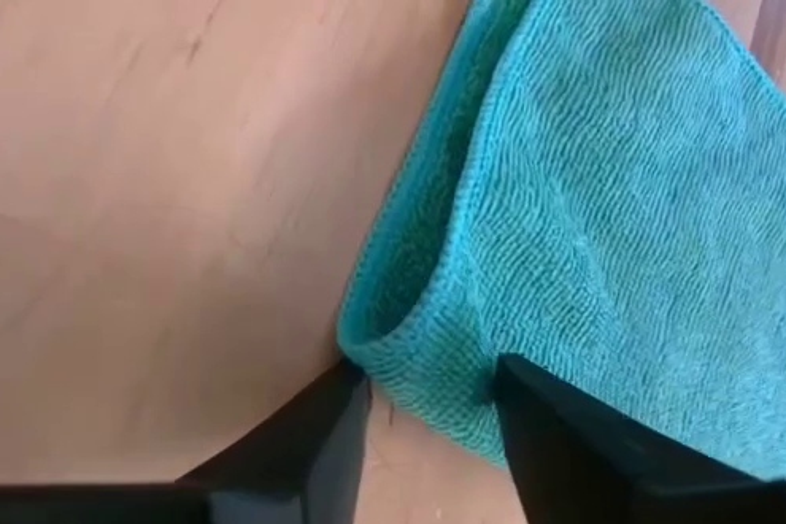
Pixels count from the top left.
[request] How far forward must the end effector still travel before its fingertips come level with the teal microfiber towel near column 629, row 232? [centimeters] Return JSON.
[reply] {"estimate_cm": 4.2}
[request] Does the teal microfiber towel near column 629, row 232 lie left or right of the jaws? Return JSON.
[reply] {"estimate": "right"}
